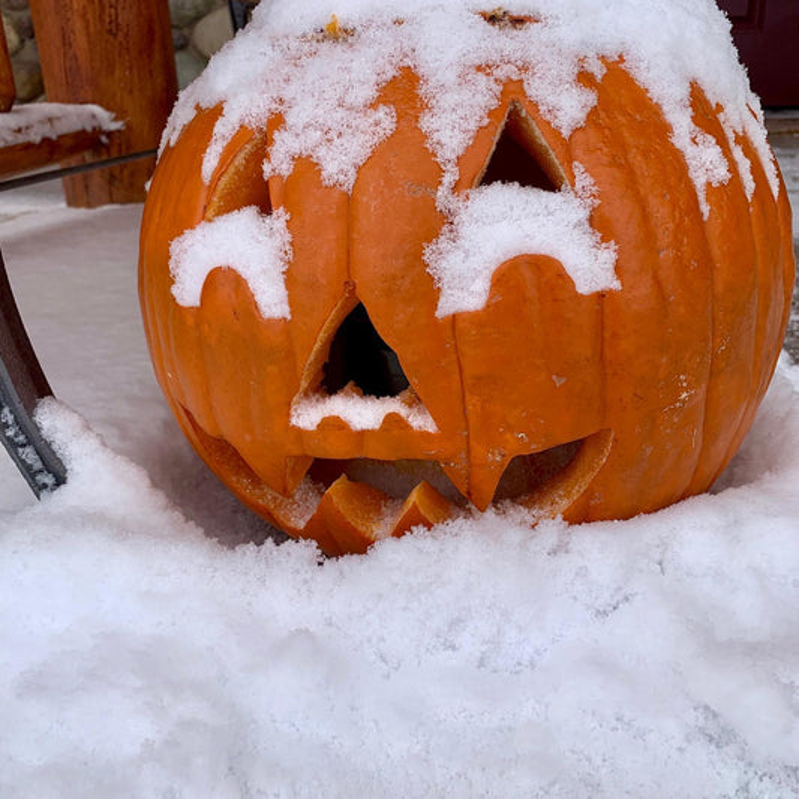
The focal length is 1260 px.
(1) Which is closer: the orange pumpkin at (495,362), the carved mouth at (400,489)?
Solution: The nearer one is the orange pumpkin.
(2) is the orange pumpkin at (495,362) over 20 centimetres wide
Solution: yes
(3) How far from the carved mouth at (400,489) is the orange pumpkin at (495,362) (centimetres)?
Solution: The distance is about 13.6 centimetres.
